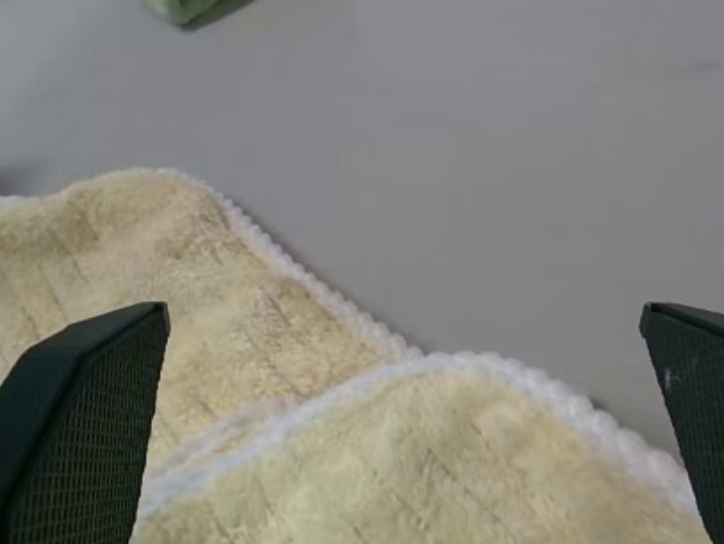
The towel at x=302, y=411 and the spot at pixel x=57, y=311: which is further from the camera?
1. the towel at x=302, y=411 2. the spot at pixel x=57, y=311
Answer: 2.
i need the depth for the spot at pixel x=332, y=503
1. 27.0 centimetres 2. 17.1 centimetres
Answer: 2.
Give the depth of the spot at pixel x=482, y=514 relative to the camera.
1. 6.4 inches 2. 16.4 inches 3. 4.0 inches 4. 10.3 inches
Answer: 1.
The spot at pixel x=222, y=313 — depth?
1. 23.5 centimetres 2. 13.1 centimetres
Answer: 1.
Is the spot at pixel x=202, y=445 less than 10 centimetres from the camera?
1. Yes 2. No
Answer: 2.
